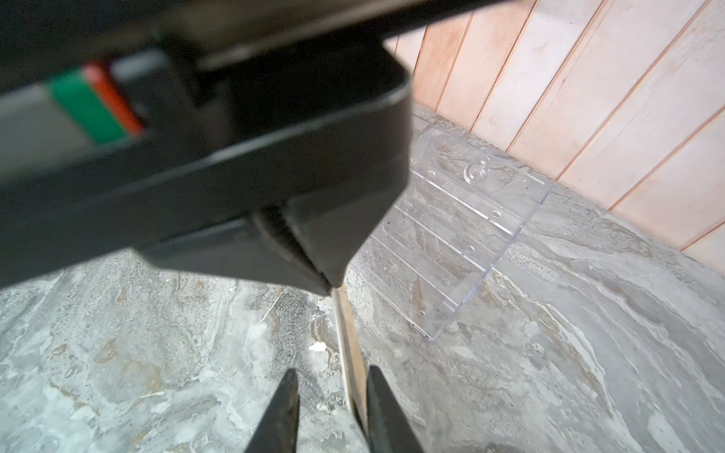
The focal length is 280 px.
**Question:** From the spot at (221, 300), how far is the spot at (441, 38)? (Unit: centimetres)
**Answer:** 48.4 cm

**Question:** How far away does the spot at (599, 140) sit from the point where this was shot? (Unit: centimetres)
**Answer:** 39.1 cm

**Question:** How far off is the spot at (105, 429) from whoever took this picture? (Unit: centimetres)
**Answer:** 16.1 cm

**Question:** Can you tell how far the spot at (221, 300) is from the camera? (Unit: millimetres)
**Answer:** 225 mm

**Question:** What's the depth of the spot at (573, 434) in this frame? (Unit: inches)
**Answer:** 8.5 in

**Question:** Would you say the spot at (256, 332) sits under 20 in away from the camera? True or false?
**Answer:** True

